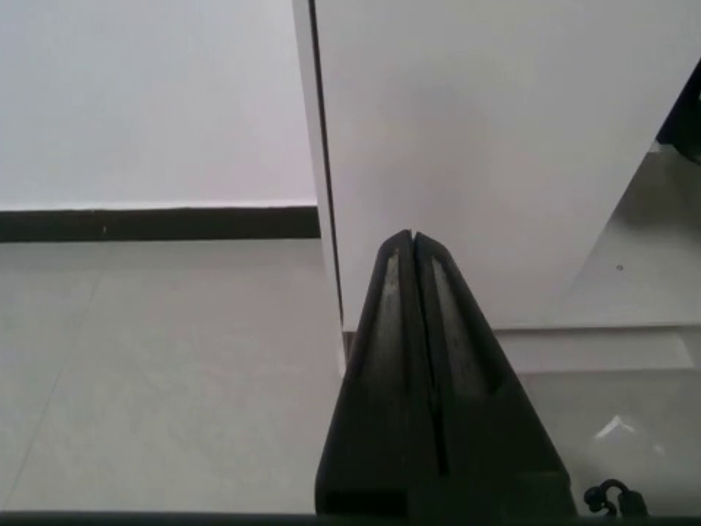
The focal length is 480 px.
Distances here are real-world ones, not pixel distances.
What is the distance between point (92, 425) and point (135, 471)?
67mm

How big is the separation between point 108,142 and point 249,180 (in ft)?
0.47

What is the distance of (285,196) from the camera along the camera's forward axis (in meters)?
0.54

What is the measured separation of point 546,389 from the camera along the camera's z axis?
49.0 cm

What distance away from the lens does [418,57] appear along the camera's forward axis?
22.1cm

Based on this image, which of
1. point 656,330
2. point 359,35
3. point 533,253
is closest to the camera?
point 359,35

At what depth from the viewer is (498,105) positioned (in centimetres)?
24.0

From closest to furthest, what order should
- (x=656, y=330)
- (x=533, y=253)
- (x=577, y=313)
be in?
(x=533, y=253) < (x=577, y=313) < (x=656, y=330)

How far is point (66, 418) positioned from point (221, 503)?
0.18 meters

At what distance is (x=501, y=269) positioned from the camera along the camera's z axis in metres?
0.35

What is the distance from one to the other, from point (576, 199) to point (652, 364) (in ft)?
1.02

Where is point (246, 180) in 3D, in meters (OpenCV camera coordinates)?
(-0.113, -0.090, 0.527)

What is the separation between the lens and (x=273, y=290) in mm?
556

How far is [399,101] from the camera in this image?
238 mm

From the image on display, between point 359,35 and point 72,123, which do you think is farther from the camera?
point 72,123

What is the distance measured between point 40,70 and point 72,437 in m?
0.34

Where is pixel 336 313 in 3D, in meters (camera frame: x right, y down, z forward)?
(-0.011, 0.041, 0.394)

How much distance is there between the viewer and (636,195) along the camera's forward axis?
47.9 cm

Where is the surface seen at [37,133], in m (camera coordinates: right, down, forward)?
(-0.312, -0.129, 0.490)

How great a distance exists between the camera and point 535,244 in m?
0.33

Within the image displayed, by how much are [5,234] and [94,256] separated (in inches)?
4.04

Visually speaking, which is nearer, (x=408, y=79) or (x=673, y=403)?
(x=408, y=79)
